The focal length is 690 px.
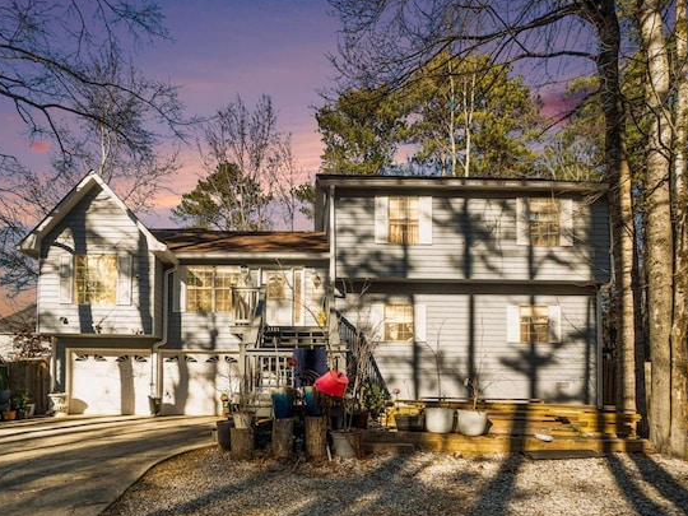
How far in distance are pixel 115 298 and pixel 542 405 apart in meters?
11.1

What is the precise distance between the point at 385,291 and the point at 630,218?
6.79 m

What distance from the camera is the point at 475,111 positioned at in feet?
98.3

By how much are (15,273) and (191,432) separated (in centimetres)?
1527

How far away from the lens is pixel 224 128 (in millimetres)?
32180

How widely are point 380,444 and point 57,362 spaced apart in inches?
452

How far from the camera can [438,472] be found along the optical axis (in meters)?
10.6

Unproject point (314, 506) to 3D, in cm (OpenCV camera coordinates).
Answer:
(-38, 315, 867)

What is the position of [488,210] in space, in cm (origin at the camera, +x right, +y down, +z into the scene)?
(391, -127, 1874)

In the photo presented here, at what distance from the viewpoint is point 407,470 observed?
1060cm

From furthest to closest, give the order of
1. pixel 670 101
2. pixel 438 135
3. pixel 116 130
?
pixel 438 135
pixel 670 101
pixel 116 130

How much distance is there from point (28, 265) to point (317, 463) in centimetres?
1916

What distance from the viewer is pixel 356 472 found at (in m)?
10.5

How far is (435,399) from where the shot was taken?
16955mm

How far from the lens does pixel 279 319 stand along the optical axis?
19.2m

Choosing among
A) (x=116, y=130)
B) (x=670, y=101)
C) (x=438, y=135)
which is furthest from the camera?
(x=438, y=135)

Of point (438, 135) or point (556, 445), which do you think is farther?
point (438, 135)

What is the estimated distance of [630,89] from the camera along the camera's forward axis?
19470mm

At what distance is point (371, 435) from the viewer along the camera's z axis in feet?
38.7

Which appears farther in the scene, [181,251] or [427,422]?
[181,251]

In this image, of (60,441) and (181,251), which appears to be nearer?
(60,441)

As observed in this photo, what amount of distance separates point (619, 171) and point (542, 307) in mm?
5553

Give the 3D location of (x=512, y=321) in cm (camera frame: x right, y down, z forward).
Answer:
(464, 176, 1907)
